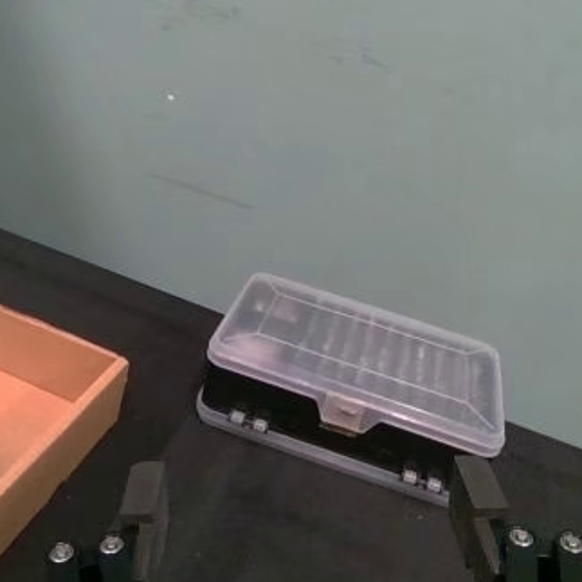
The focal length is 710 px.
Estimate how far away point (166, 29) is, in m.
0.705
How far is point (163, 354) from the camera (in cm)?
43.0
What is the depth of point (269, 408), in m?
0.371
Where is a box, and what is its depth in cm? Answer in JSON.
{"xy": [355, 386], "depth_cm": 36.3}
